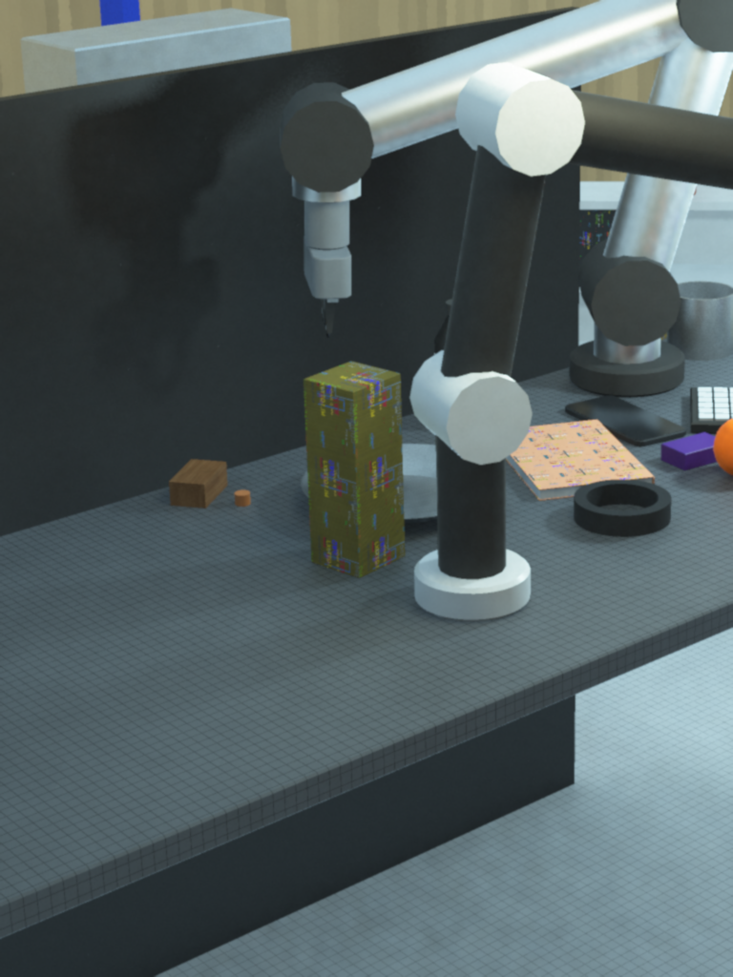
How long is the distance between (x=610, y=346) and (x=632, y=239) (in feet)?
0.453

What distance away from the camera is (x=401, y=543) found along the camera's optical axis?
2.046 meters

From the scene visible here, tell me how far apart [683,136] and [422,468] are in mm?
573

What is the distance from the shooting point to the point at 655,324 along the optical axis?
8.084ft

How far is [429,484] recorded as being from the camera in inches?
87.73

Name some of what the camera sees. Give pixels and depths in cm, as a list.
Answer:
- cap (242,498): 219.0 cm
- book (572,459): 226.0 cm

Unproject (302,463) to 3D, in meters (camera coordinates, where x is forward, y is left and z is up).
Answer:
(2.312, 0.074, 0.029)

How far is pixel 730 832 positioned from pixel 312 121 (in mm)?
1433

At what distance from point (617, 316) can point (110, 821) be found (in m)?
1.112

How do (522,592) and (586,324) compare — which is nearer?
(522,592)

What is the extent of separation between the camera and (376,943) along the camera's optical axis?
9.634 feet

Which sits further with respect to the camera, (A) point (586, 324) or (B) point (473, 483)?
(A) point (586, 324)

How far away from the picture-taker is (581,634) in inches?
73.88

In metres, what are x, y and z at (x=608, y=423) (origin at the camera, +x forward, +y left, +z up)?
(2.381, -0.286, 0.077)

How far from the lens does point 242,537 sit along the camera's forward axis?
83.23 inches

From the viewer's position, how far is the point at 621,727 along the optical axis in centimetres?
351.7

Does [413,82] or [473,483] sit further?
[413,82]

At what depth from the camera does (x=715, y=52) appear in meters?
2.344
